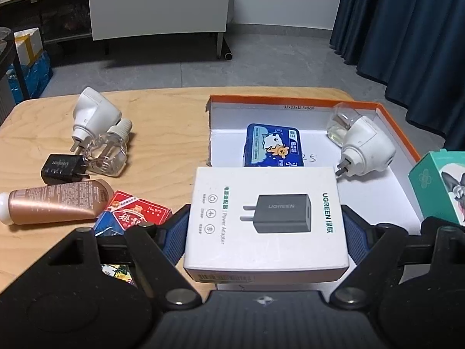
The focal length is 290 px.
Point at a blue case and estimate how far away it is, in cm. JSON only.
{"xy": [273, 145], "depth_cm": 29.8}
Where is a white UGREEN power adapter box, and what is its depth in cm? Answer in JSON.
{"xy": [266, 213], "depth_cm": 13.2}
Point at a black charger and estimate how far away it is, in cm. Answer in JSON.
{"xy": [62, 169], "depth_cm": 24.4}
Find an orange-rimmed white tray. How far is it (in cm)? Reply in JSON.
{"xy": [395, 131], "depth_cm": 33.9}
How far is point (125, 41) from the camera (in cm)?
141.7
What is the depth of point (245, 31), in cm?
168.6
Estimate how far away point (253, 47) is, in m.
1.548
